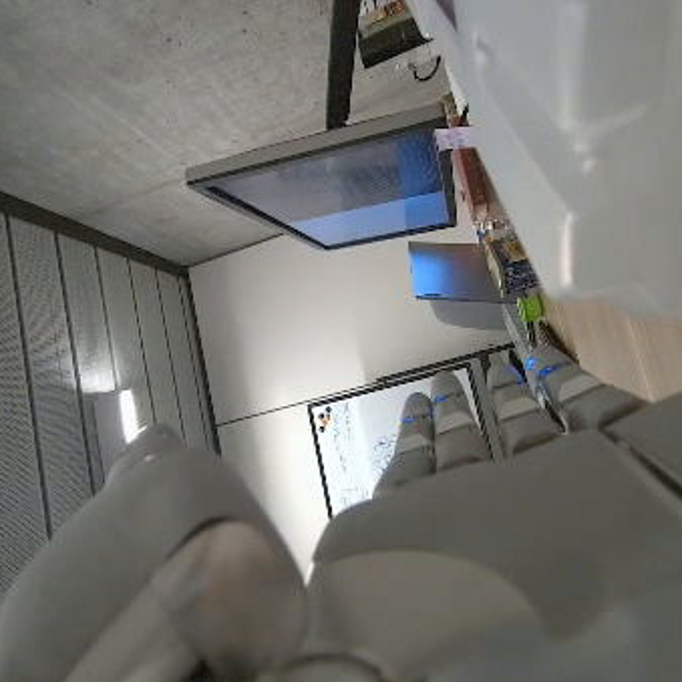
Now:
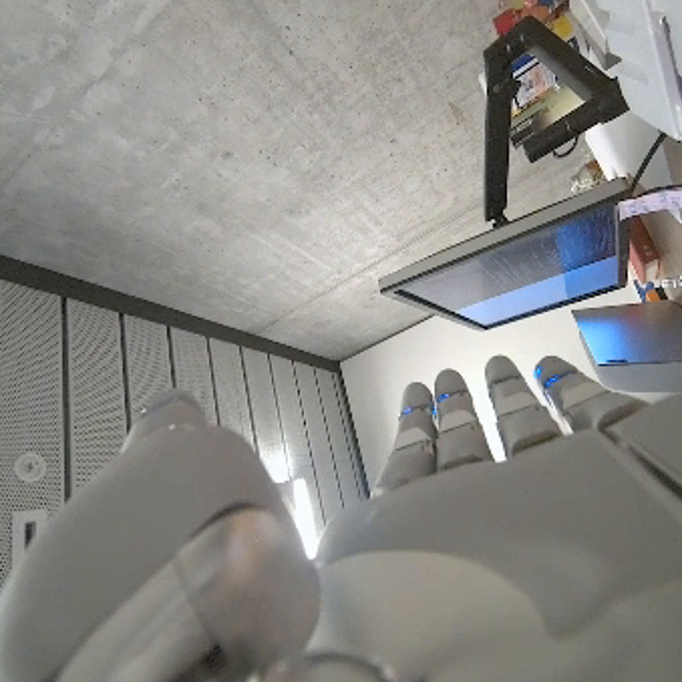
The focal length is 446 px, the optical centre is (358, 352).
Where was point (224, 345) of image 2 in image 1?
[32, 228]
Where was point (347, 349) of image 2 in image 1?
[196, 253]
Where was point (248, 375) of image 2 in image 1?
[65, 268]
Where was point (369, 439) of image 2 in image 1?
[216, 354]
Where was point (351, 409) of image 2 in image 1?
[198, 321]
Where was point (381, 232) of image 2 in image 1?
[232, 124]
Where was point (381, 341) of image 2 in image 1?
[235, 250]
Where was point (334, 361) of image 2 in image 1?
[181, 265]
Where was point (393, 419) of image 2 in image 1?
[242, 334]
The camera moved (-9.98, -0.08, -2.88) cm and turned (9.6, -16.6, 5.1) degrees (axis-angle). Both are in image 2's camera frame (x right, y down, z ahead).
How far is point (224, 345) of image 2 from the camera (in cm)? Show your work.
In image 1: (32, 228)
Lens distortion: small, but non-square pixels can throw off triangulation
Depth ≈ 199.7 cm
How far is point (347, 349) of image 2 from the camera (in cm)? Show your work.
In image 1: (196, 253)
Lens distortion: small, but non-square pixels can throw off triangulation
Depth ≈ 265.3 cm
